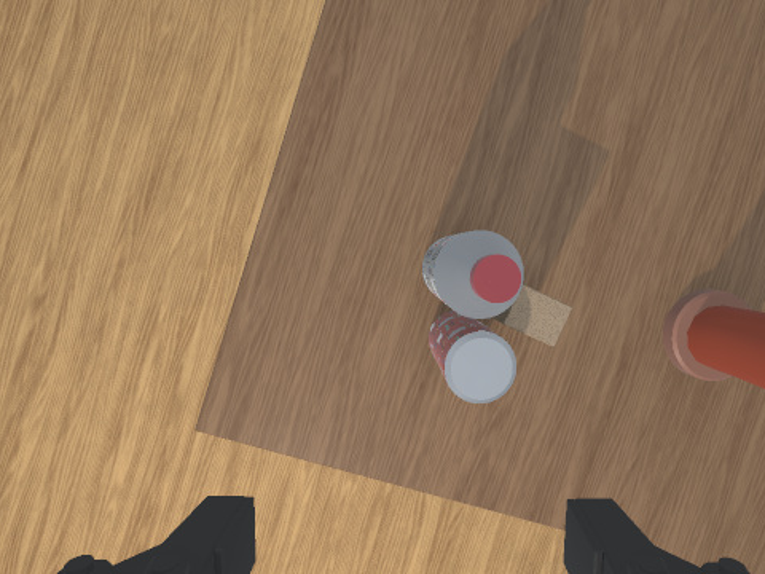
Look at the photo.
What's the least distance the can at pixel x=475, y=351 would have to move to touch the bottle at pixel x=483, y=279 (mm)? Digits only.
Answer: 8
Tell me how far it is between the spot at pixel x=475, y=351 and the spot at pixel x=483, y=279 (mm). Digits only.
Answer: 72
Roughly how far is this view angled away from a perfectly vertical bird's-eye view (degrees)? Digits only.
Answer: 4
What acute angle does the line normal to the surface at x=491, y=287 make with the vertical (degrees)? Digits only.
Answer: 0
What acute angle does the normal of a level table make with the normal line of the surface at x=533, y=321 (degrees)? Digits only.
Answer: 0
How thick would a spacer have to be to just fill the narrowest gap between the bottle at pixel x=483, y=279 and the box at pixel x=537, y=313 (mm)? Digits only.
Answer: 5
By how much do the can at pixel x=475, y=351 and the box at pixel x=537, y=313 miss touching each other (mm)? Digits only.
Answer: 9
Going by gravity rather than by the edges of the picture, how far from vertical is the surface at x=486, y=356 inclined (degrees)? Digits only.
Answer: 90
